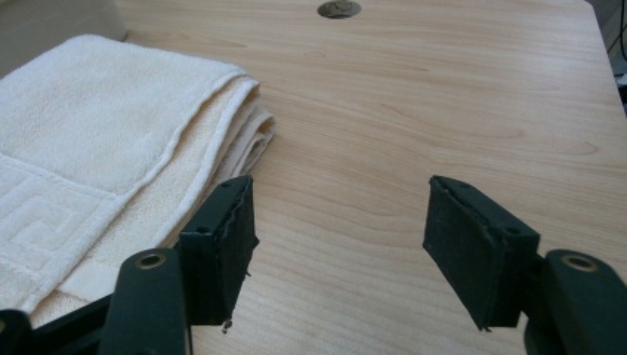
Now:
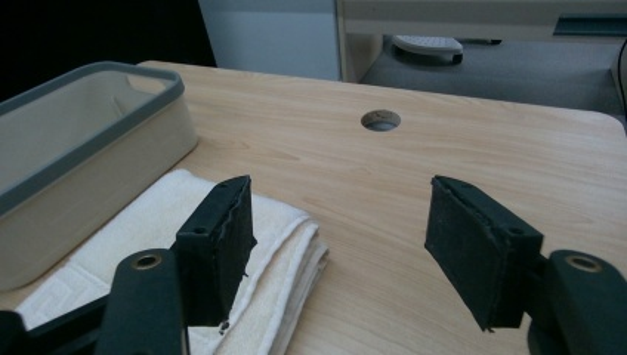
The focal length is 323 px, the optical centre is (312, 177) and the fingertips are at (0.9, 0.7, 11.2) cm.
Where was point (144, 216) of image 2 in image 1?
[35, 76]
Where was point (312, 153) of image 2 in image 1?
[261, 40]
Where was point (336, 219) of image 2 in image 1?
[285, 98]
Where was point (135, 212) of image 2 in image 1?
[25, 71]
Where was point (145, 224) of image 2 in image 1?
[38, 83]
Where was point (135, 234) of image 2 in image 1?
[23, 93]
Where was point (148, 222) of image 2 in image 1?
[42, 81]
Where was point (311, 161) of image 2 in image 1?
[259, 48]
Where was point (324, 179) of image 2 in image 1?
[273, 63]
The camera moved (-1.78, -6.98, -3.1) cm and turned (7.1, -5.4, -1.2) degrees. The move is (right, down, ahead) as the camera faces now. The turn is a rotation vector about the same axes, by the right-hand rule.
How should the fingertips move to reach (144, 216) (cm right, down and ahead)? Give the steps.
In image 1: (35, 76)
Lens distortion: small
Without the rotation = (35, 76) rotated by (-7.1, 5.4, 1.2) degrees = (93, 119)
Parallax in y = 119 - 216 = -97 px
Pixels from centre = 119 - 177 = -58 px
Depth = (focal length * move down - pixels from centre * move ahead) / parallax = (323 * (-6.98) - (-58) * (-3.1)) / (-97) = (-2254.54 - 179.8) / (-97) = -2434.34 / (-97) = 25.1 cm
Right of the camera ≈ -13.2 cm
Down from the camera ≈ 3.1 cm
From the fingertips = (right, down, depth) - fingertips = (-13.2, 3.1, 25.1) - (0.9, 0.7, 11.2) = (-14.1, 2.4, 13.9) cm
Would closing now pinch that exact spot? no
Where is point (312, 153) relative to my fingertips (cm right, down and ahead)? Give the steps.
In image 1: (261, 40)
Lens distortion: small
Without the rotation = (261, 40) rotated by (-7.1, 5.4, 1.2) degrees = (296, 86)
Parallax in y = 86 - 153 = -67 px
Pixels from centre = 86 - 177 = -91 px
Depth = (focal length * move down - pixels from centre * move ahead) / parallax = (323 * (-6.98) - (-91) * (-3.1)) / (-67) = (-2254.54 - 282.1) / (-67) = -2536.64 / (-67) = 37.9 cm
Right of the camera = (x - centre x) * depth / focal length = (312 - 312) * 37.9 / 323 = 0.0 cm
Down from the camera = (y - centre y) * depth / focal length = (153 - 177) * 37.9 / 323 = -2.8 cm
From the fingertips = (right, down, depth) - fingertips = (0.0, -2.8, 37.9) - (0.9, 0.7, 11.2) = (-0.9, -3.5, 26.7) cm
Would closing now pinch that exact spot? no
